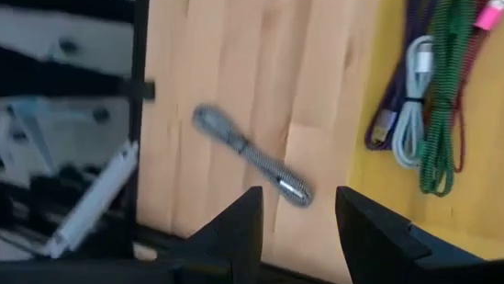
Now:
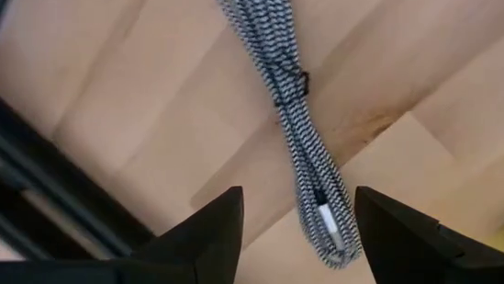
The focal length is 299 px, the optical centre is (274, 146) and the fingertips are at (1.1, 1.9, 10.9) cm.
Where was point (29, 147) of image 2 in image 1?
[166, 238]
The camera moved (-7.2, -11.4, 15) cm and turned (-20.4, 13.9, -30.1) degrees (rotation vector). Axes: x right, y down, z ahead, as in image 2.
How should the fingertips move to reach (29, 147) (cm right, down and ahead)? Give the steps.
Same point in image 1: (166, 238)
Lens distortion: small
With the camera's turn undone = (166, 238) rotated by (20.4, -13.9, 30.1) degrees = (70, 43)
Disparity in y = 43 − 147 = -104 px
Pixels from centre = 43 − 146 = -103 px
Depth = (focal length × move down − pixels from centre × move ahead) ÷ disparity = (299 × (-11.4) − (-103) × 15) ÷ (-104) = (-3408.6 − (-1545)) ÷ (-104) = -1863.6 ÷ (-104) = 17.9 cm
Right of the camera ≈ -14.8 cm
Down from the camera ≈ 0.1 cm
From the fingertips = (right, down, depth) − fingertips = (-14.8, 0.1, 17.9) − (1.1, 1.9, 10.9) = (-15.9, -1.8, 7.0) cm
Between the fingers? no
